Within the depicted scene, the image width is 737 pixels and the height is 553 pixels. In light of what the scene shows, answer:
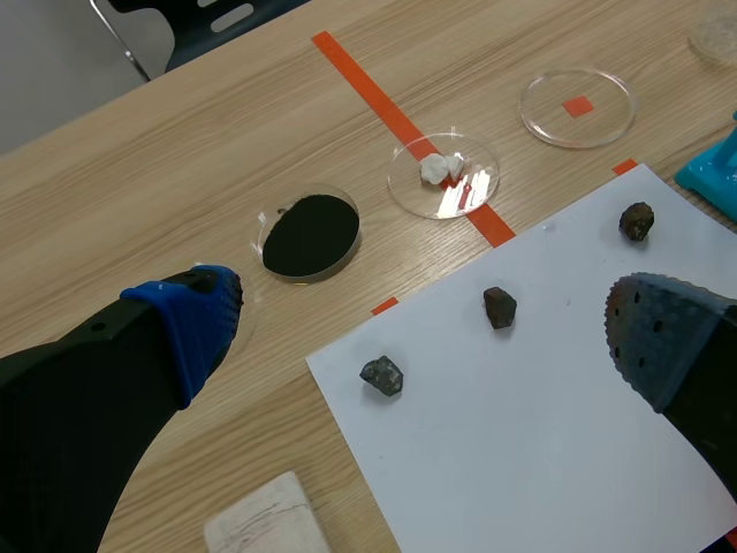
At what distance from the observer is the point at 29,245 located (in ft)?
1.34

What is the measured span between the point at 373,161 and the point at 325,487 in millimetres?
258

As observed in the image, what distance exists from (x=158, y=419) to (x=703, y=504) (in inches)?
11.12

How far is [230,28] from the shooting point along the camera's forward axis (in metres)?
1.03

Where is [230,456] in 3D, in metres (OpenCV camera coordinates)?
(-0.092, 0.112, 0.293)

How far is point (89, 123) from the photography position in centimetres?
47.4

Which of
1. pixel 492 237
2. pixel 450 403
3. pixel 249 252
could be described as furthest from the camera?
pixel 249 252

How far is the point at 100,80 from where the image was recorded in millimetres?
966

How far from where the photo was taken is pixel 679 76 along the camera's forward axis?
0.38 meters

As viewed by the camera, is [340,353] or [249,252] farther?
[249,252]

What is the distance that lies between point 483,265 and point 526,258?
0.103 feet

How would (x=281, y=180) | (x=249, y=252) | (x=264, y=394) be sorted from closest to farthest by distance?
(x=264, y=394) → (x=249, y=252) → (x=281, y=180)

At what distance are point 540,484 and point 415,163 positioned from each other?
0.843 ft

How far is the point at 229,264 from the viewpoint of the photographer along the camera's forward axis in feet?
1.19

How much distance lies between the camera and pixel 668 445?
10.10 inches

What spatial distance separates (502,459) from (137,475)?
0.23 meters

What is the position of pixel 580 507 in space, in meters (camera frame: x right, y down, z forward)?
(0.115, 0.124, 0.249)

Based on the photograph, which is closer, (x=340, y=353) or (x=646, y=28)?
(x=340, y=353)

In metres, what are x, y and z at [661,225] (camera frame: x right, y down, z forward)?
(0.205, -0.042, 0.318)

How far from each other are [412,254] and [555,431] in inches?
6.07

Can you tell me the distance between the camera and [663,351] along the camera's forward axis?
8.7 centimetres

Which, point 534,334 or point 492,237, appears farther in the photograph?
point 492,237

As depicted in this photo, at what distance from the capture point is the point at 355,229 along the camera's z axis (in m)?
0.35
